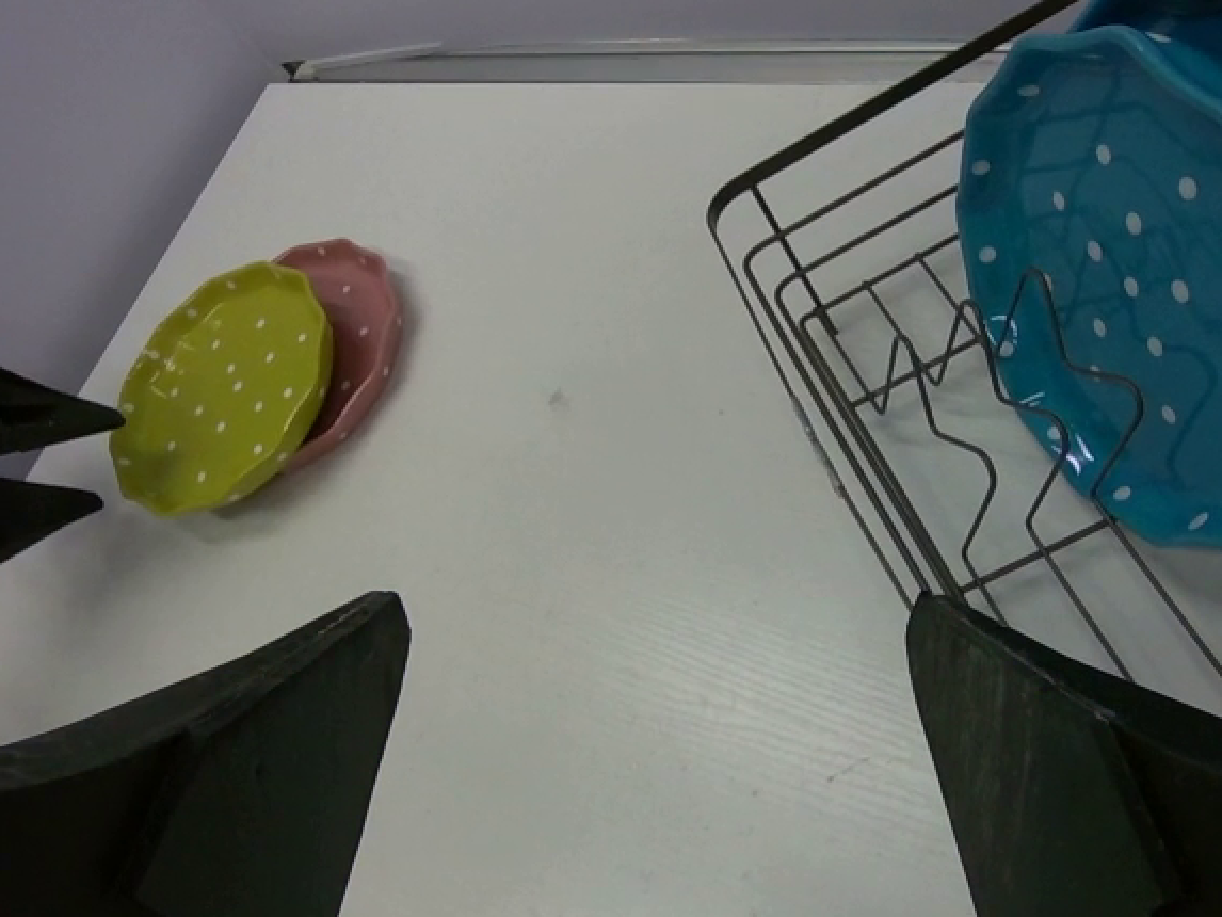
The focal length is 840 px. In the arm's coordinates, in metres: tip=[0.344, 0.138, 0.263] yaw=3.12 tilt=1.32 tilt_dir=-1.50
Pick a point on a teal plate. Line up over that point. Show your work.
Teal plate: pixel (1161, 282)
Going straight down, the gripper lands at: (869, 779)
Offset right in the image ≈ 0.134 m
Offset up in the image ≈ 0.147 m
Image right, in the arm's axes = (cos(yaw), sin(yaw)) = (cos(3.12), sin(3.12)) = (-1.000, 0.022)
Image up, in the arm's axes = (-sin(yaw), cos(yaw)) = (-0.022, -1.000)
Move = offset right × image right + offset up × image up = 0.134 × (-1.000, 0.022) + 0.147 × (-0.022, -1.000) = (-0.137, -0.144) m
Target = tip + move = (0.344, 0.138) + (-0.137, -0.144) = (0.207, -0.006) m
Distance to move = √((-0.137)² + (-0.144)²) = 0.199 m
Lined up before moving (within 0.02 m)? 0.199 ≥ 0.02, so no
